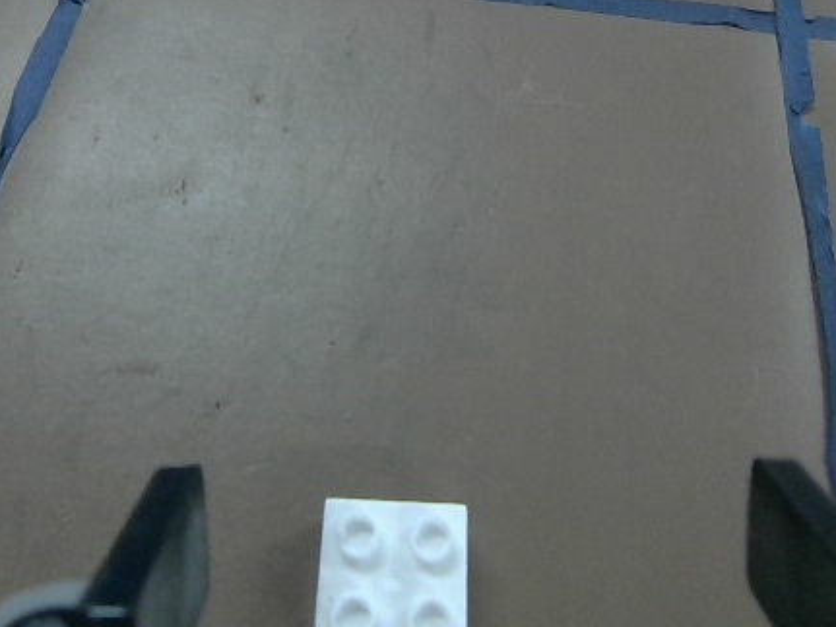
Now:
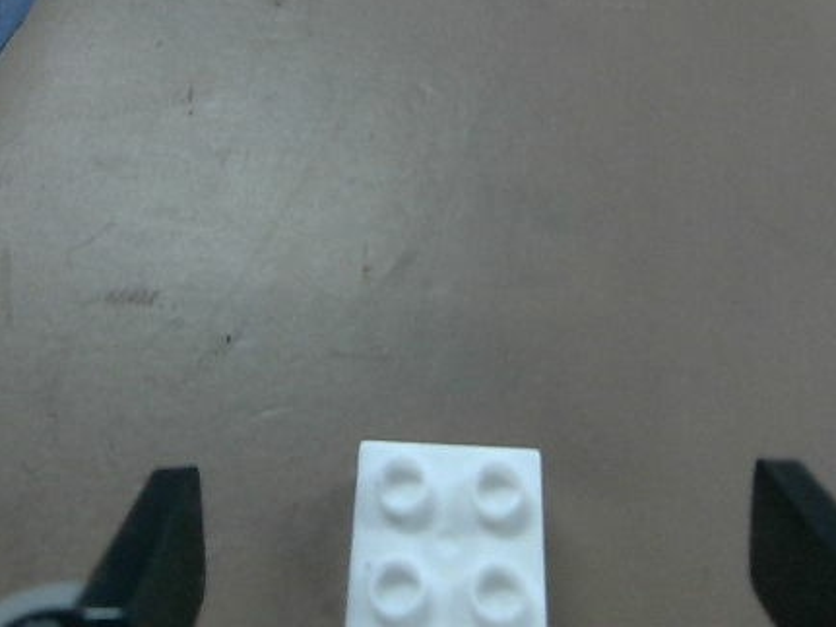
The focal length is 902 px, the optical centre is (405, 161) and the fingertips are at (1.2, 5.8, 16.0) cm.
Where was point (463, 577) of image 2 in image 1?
[404, 608]
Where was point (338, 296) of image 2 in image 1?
[309, 367]
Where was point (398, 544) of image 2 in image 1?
[354, 582]
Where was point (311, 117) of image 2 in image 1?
[286, 207]
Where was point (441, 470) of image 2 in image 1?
[389, 524]
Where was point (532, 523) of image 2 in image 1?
[459, 565]
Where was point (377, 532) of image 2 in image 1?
[338, 572]
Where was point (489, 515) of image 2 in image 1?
[426, 559]
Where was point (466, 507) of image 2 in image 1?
[408, 553]
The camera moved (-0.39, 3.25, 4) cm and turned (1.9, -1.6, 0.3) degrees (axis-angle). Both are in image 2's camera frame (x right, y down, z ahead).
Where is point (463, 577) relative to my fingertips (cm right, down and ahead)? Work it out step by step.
Match in image 1: (404, 608)
Lens distortion: small
Without the rotation = (404, 608) rotated by (-1.9, 1.6, -0.3) degrees = (432, 646)
Disparity in y = 646 - 577 = 69 px
Pixels from centre = 646 - 161 = 485 px
Depth = (focal length * move down - pixels from centre * move ahead) / disparity = (902 * 3.25 - 485 * 4) / 69 = (2931.5 - 1940) / 69 = 991.5 / 69 = 14.4 cm
Right of the camera = (x - centre x) * depth / focal length = (463 - 405) * 14.4 / 902 = 0.9 cm
Down from the camera = (y - centre y) * depth / focal length = (577 - 161) * 14.4 / 902 = 6.6 cm
Offset = (right, down, depth) - fingertips = (0.9, 6.6, 14.4) - (1.2, 5.8, 16.0) = (-0.3, 0.8, -1.6) cm
If I closed now, would that point be between the fingertips? yes
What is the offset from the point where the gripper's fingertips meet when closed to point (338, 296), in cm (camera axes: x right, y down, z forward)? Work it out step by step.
Match in image 1: (309, 367)
Lens distortion: small
Without the rotation = (309, 367) rotated by (-1.9, 1.6, -0.3) degrees = (335, 399)
Disparity in y = 399 - 296 = 103 px
Pixels from centre = 399 - 161 = 238 px
Depth = (focal length * move down - pixels from centre * move ahead) / disparity = (902 * 3.25 - 238 * 4) / 103 = (2931.5 - 952) / 103 = 1979.5 / 103 = 19.2 cm
Right of the camera = (x - centre x) * depth / focal length = (338 - 405) * 19.2 / 902 = -1.4 cm
Down from the camera = (y - centre y) * depth / focal length = (296 - 161) * 19.2 / 902 = 2.9 cm
Offset = (right, down, depth) - fingertips = (-1.4, 2.9, 19.2) - (1.2, 5.8, 16.0) = (-2.6, -2.9, 3.2) cm
If I closed now, would that point be between the fingertips? no
